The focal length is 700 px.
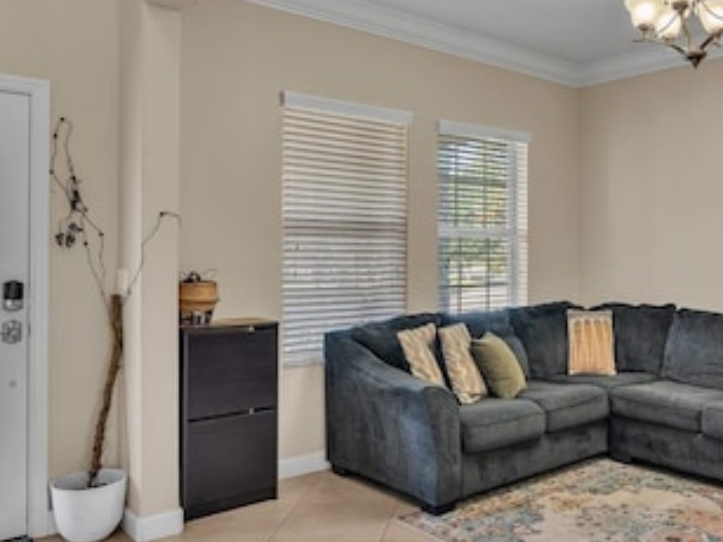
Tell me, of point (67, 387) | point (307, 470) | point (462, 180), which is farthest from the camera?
point (462, 180)

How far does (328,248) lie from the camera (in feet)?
14.7

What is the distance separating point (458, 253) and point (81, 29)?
2.76 meters

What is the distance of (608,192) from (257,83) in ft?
9.77

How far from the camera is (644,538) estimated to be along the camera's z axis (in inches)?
124

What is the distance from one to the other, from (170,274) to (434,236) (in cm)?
200

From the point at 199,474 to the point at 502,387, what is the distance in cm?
175

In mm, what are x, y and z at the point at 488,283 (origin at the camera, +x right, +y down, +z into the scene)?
(997, 100, 5345)

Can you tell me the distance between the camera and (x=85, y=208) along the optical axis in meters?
3.58

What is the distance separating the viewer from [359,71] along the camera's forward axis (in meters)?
4.57

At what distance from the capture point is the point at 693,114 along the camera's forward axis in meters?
4.94

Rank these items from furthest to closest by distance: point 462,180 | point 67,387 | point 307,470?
point 462,180 > point 307,470 > point 67,387

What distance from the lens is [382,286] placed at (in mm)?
4717

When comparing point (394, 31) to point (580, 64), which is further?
point (580, 64)

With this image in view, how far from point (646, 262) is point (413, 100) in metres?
2.21

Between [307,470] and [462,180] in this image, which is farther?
[462,180]

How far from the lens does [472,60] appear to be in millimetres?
5133

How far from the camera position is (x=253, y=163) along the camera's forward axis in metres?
4.16

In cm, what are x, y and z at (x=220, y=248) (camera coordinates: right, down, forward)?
(-75, -12, 405)

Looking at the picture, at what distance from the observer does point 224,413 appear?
3.72m

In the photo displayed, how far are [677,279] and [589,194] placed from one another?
1.07 metres

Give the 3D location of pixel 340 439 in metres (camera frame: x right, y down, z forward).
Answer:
(-0.11, 1.01, 4.29)

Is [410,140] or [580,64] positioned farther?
[580,64]
